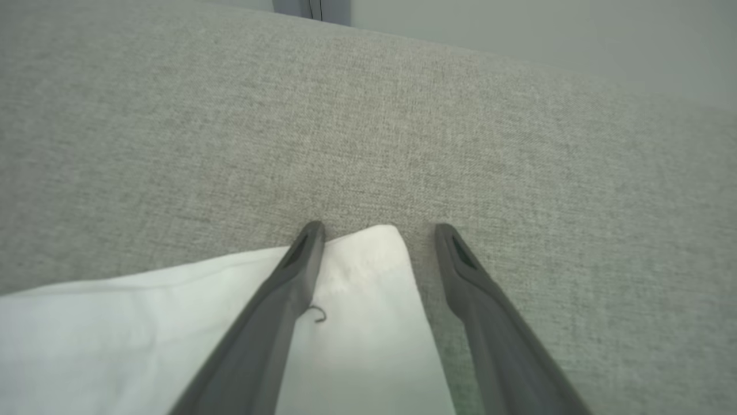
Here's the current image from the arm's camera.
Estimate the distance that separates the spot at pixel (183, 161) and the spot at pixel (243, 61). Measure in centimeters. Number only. 5.4
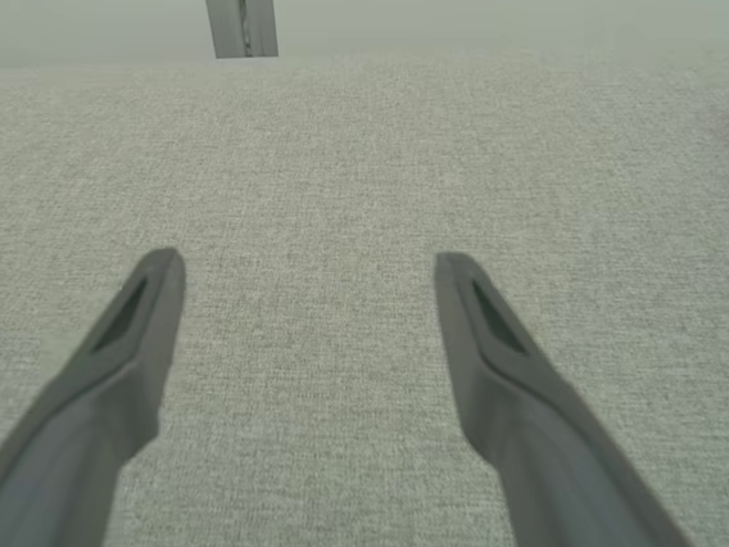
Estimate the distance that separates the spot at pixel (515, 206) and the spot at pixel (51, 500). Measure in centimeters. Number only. 23.7
